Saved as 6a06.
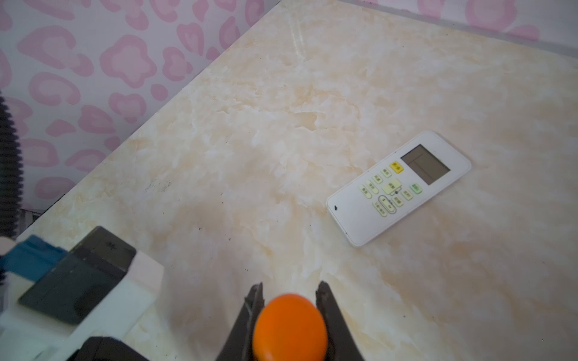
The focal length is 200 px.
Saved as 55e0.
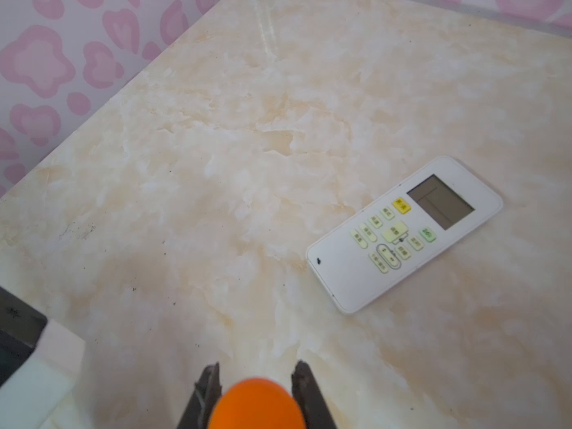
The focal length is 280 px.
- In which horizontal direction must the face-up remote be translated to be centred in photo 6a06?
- Left
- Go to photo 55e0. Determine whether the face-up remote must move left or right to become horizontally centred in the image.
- Left
